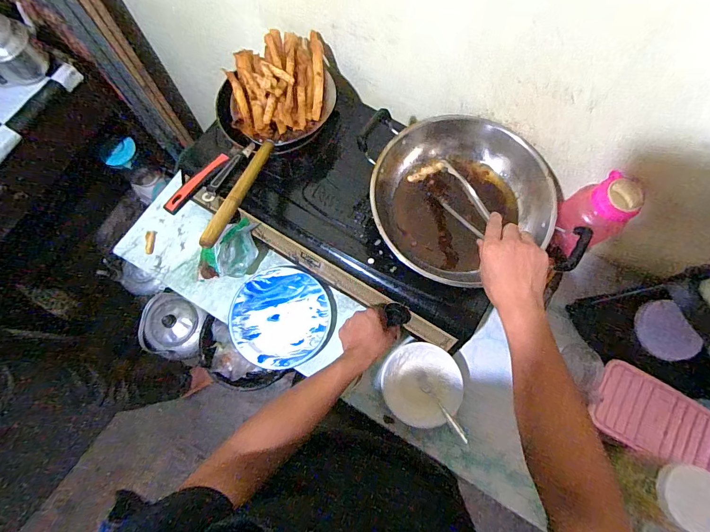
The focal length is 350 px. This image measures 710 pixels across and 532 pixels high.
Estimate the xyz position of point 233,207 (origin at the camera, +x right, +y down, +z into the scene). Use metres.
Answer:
(-0.191, -0.092, 0.558)

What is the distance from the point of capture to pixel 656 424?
0.673m

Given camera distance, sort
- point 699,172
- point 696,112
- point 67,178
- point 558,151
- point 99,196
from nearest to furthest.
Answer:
point 696,112
point 699,172
point 558,151
point 67,178
point 99,196

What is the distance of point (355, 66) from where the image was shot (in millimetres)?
740

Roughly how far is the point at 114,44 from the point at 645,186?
4.616ft

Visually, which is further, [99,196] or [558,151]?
[99,196]

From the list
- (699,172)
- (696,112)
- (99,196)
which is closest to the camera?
(696,112)

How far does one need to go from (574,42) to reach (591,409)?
2.063ft

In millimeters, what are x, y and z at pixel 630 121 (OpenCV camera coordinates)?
(420, -221, 541)

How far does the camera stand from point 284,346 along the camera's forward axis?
0.768 m

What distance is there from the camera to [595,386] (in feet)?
2.217

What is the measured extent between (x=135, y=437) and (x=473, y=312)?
1.277 m

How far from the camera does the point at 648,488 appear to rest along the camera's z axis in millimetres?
567

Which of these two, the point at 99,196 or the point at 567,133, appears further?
the point at 99,196

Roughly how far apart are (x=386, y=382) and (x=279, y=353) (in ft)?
0.771

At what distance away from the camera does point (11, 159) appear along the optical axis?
1.012 meters

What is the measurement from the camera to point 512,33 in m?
0.513

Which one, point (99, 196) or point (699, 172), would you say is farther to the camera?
point (99, 196)

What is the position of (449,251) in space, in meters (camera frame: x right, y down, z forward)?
(0.176, -0.028, 0.661)

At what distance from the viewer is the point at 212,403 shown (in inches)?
54.02

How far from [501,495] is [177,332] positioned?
1.172 metres

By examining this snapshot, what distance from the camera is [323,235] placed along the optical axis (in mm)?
706

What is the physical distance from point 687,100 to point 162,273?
0.982 m
